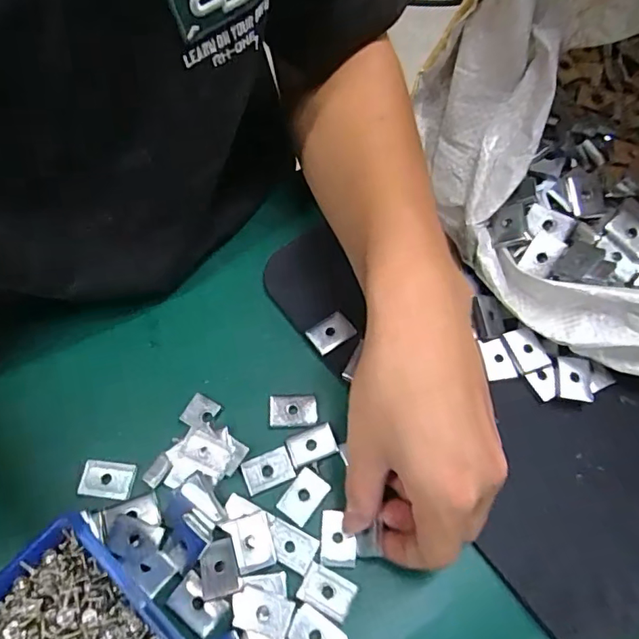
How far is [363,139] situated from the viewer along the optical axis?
0.939ft

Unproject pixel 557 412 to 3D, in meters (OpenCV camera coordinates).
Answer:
(0.145, 0.057, 0.315)

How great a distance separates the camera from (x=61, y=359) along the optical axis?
1.108 ft

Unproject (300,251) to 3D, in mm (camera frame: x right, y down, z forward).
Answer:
(-13, -47, 362)

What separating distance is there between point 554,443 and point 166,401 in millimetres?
235

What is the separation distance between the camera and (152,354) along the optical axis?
1.098 ft

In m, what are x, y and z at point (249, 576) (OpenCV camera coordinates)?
(-0.037, 0.135, 0.272)

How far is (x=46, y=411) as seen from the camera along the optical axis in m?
0.323

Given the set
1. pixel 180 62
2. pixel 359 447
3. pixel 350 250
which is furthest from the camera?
pixel 350 250

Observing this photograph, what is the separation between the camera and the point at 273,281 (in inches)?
14.02

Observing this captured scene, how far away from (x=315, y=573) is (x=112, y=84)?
256 millimetres

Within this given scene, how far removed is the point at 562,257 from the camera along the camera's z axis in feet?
1.053

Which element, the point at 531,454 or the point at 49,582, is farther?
the point at 531,454

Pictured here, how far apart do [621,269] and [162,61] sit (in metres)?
0.284

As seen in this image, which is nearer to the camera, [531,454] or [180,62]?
[180,62]

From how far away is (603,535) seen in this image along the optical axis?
289 millimetres

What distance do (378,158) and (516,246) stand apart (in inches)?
4.46

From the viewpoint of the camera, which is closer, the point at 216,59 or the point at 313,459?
the point at 216,59

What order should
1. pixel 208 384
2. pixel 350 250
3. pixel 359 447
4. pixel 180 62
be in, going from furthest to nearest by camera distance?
pixel 208 384
pixel 350 250
pixel 359 447
pixel 180 62

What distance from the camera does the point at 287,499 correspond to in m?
0.291

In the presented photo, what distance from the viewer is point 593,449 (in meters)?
0.308

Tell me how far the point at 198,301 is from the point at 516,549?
24.6 centimetres
